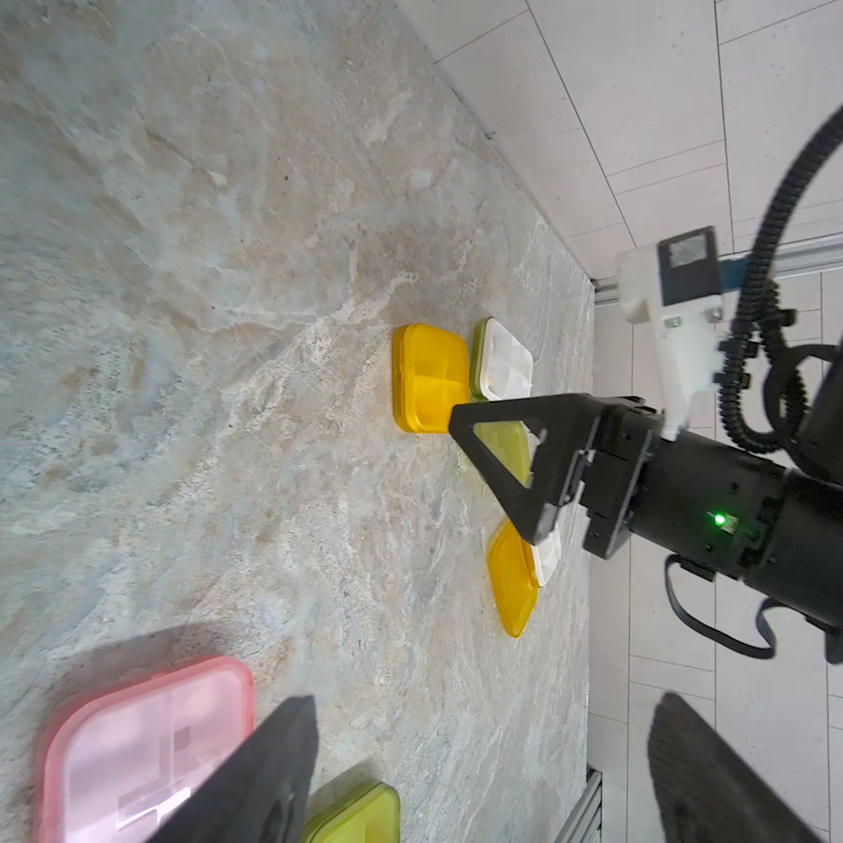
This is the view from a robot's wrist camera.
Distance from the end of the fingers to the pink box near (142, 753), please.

The pink box near (142, 753) is 6.6 in away.

